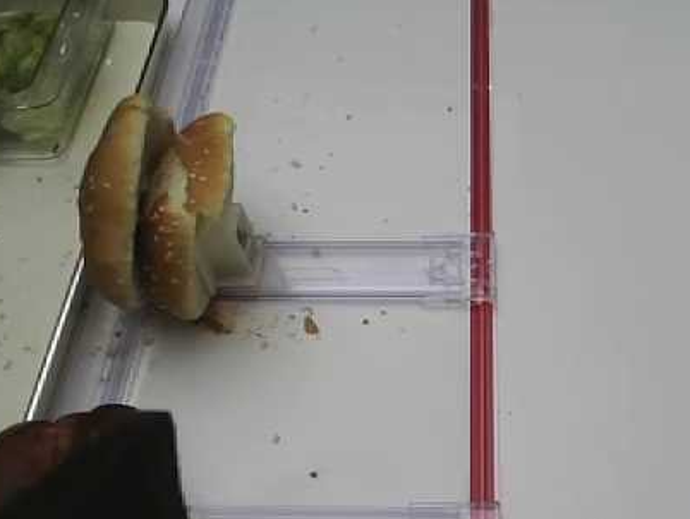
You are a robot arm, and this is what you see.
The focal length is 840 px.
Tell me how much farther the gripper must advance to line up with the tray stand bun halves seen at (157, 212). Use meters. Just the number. 0.218
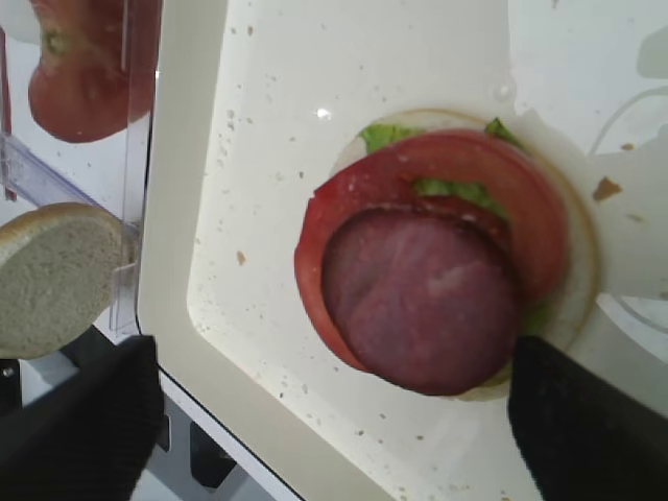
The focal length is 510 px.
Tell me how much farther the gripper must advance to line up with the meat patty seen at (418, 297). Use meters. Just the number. 0.026
